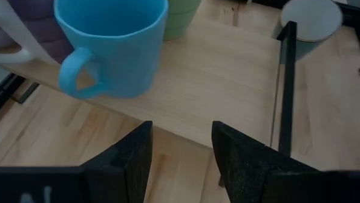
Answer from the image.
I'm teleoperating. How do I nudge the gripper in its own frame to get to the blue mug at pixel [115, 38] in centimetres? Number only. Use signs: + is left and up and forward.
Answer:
[+4.6, +4.8, +4.1]
